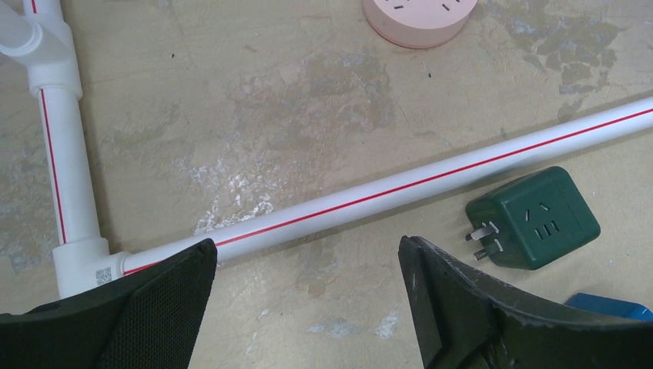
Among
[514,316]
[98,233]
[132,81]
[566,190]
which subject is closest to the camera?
[514,316]

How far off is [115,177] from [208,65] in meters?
0.13

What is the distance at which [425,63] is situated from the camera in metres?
0.30

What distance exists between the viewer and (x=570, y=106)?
29.5cm

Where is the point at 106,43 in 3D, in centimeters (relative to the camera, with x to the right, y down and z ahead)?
(-20.6, -13.2, 29.9)

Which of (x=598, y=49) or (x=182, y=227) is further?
(x=598, y=49)

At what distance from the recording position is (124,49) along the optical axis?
0.979 ft

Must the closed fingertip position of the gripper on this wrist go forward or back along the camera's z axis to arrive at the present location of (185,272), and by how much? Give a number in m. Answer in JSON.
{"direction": "back", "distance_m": 0.038}

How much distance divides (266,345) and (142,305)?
195 mm

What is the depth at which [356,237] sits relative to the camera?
10.67 inches

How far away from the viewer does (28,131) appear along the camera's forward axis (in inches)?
11.12

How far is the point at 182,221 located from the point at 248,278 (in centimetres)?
7.3

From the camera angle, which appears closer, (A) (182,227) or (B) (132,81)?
(A) (182,227)

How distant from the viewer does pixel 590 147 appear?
0.29m

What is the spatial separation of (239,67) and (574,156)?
1.009 ft

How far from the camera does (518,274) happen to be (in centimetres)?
26.8

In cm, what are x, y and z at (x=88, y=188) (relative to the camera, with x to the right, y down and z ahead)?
(-19.1, 0.1, 25.8)

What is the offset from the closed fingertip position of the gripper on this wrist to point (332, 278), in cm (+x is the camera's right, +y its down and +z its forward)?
(0.8, 4.9, 11.7)

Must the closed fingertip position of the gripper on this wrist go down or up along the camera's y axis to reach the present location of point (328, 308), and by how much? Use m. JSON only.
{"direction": "down", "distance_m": 0.072}

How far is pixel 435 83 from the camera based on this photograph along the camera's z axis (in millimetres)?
297

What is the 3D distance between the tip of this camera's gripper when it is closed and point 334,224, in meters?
0.10

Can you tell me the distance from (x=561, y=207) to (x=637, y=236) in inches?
4.69

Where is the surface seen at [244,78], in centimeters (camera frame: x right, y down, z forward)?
(-7.8, -9.7, 29.5)

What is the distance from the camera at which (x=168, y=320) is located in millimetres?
98

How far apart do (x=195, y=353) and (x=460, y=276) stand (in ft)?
0.77

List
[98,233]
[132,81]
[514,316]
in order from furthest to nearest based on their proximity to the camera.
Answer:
[132,81], [98,233], [514,316]

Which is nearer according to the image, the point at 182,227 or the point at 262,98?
the point at 182,227
